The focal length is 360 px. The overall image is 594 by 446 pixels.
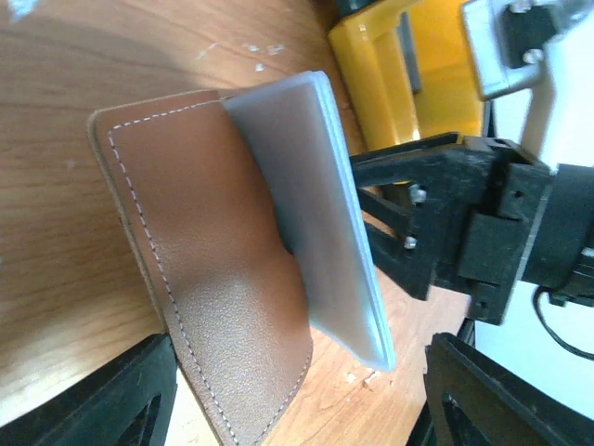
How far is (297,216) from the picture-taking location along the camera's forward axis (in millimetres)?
120

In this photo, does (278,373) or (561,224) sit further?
(561,224)

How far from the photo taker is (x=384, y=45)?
0.691 ft

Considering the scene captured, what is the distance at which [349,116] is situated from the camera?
0.263 meters

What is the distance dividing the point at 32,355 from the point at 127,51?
0.318 ft

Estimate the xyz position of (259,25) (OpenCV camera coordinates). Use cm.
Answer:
(-1.7, -9.8, 17.9)

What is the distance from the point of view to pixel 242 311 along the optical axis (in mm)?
112

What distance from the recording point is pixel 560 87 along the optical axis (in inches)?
5.25

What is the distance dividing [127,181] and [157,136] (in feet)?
0.044

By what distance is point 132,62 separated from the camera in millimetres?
122

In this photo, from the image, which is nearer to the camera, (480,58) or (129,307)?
(129,307)

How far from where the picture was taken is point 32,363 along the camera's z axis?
0.096 meters

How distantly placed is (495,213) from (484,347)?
2.378ft

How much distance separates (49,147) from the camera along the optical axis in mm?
100

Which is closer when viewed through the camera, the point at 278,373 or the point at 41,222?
the point at 41,222

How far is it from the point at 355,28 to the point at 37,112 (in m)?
0.167

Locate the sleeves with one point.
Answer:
(316,214)

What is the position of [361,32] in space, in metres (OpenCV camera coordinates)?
(0.038, -0.107, 0.203)
